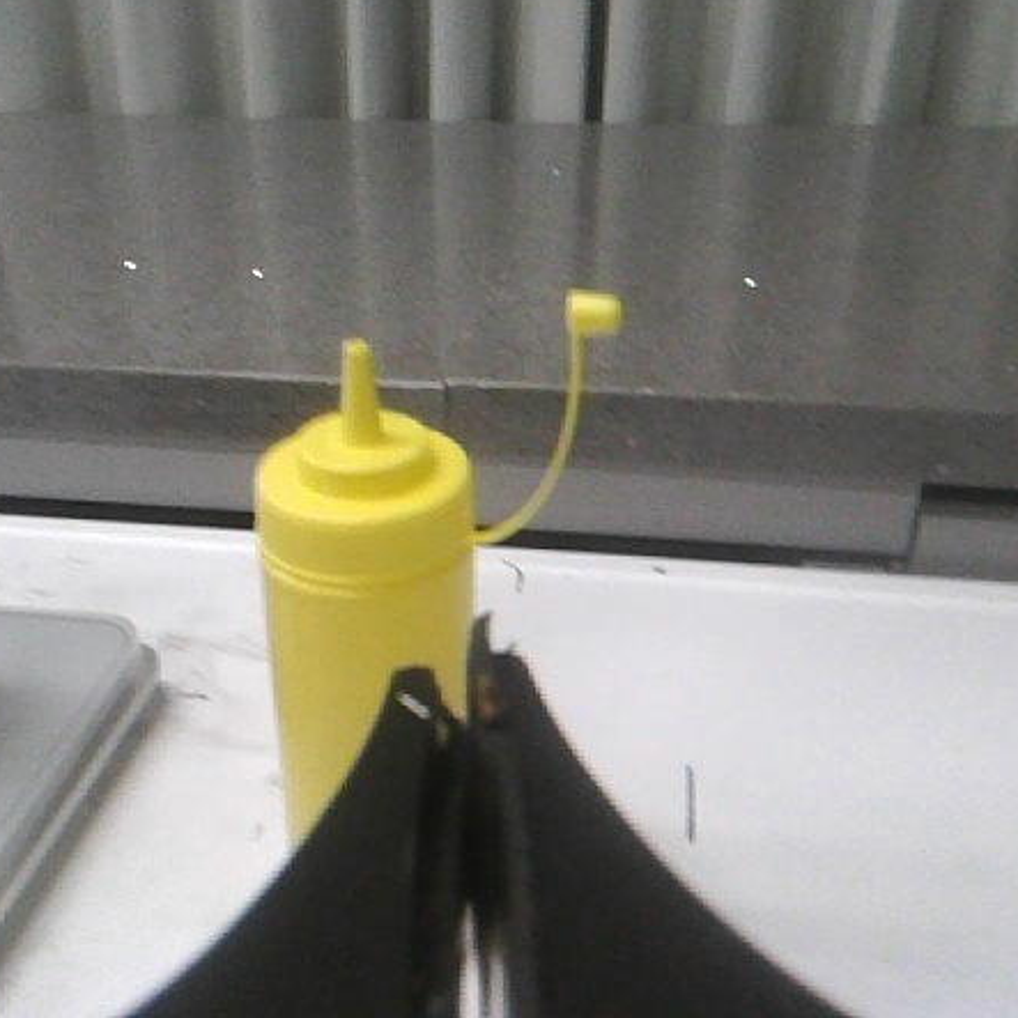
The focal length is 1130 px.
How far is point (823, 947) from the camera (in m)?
0.36
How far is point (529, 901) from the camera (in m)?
0.07
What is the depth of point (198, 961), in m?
0.07
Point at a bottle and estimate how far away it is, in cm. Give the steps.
Pixel: (364, 495)
Edge pixels: (256, 490), (472, 576)
Span in pixels = √((472 − 256)² + (576 − 490)²) = 232 px
True span ≈ 6.7 cm
Distance = focal length × true span ÷ span in pixels = 1130 × 6.7 ÷ 232 = 32.6 cm
